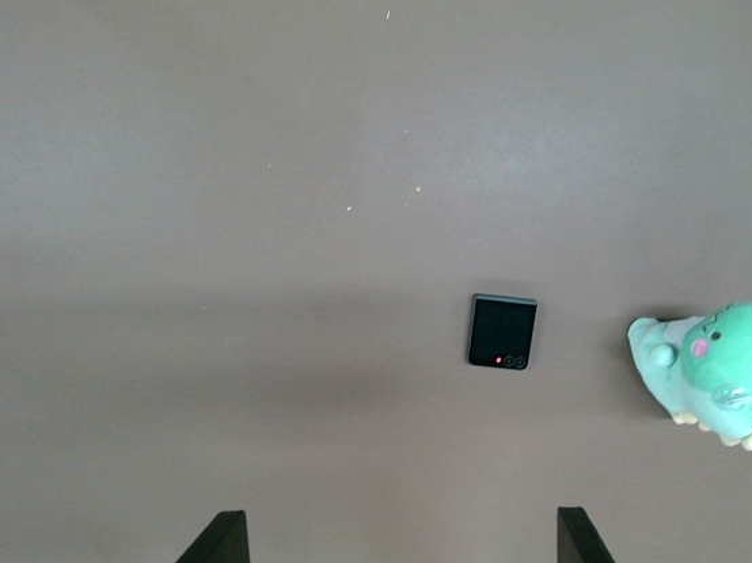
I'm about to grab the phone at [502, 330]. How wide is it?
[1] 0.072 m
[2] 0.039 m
1

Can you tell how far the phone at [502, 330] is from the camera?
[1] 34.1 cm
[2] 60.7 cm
2

